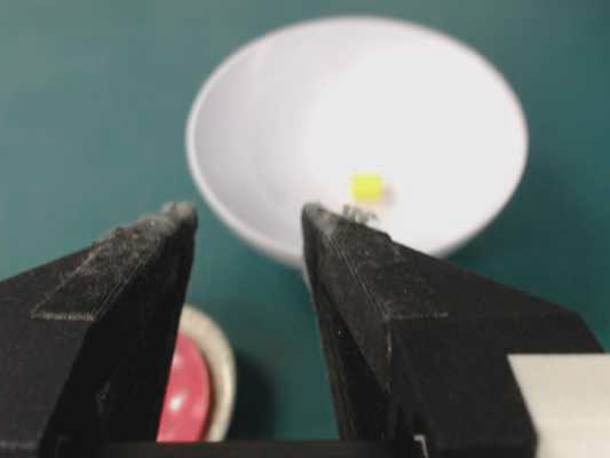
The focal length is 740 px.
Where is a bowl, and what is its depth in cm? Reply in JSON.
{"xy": [358, 81], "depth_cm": 40.4}
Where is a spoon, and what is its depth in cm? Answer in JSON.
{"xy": [184, 394], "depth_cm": 30.5}
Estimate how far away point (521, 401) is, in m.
0.076
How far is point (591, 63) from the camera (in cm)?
44.8
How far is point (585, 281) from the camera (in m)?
0.349
